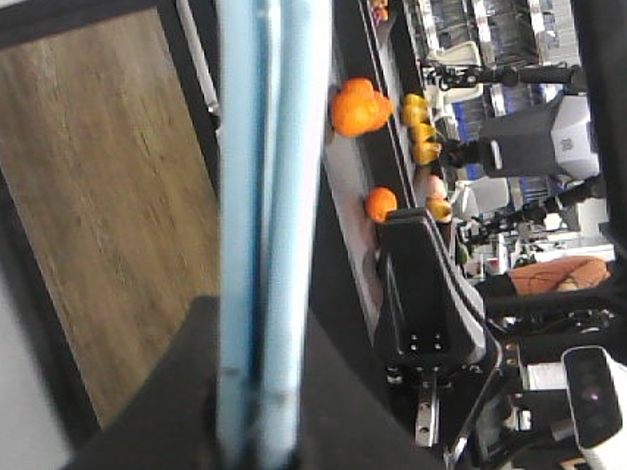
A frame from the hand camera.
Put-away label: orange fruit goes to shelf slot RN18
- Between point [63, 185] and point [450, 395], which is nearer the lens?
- Point [450, 395]
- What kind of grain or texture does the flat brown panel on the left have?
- Woodgrain
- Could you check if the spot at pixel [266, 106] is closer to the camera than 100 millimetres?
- Yes
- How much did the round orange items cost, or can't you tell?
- Unknown
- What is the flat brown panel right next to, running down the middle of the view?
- Pale blue gripper fingers
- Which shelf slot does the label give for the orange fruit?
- Shelf slot RN18
